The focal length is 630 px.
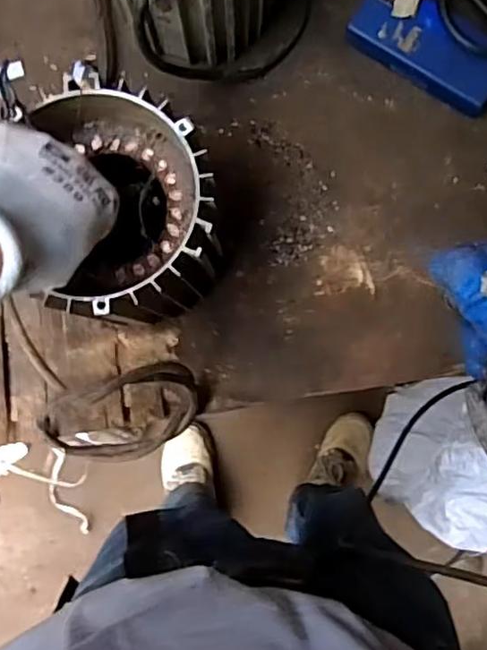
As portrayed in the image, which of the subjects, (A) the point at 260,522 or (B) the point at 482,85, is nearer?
(B) the point at 482,85

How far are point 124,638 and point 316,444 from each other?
93.7 cm

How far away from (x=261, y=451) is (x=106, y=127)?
929mm

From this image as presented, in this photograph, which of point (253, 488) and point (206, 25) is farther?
point (253, 488)

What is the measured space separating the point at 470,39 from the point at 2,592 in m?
1.26

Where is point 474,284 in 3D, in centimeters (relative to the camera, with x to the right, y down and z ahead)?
(10.4, -1.8, 27.7)

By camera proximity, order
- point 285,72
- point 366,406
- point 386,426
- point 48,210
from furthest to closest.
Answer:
point 366,406, point 386,426, point 285,72, point 48,210

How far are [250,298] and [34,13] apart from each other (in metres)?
0.30

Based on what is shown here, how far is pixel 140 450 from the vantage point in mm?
527

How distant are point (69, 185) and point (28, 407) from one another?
251mm

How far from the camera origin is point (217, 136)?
526 mm

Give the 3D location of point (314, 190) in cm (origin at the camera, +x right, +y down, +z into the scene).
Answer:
(6.1, -11.5, 52.7)

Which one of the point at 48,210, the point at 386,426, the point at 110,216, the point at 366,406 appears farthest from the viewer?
the point at 366,406

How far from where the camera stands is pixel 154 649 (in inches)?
13.48

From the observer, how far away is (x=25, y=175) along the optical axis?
0.31 meters

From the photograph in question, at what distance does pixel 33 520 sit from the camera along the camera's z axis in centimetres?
129.3

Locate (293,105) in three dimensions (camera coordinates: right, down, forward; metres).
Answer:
(0.043, -0.189, 0.526)

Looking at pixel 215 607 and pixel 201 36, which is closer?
pixel 215 607

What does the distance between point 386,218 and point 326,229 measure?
0.05 m

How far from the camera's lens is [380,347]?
52.6cm

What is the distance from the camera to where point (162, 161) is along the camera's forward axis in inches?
16.56

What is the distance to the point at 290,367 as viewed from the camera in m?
0.53

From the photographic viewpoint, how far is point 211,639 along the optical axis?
359 mm
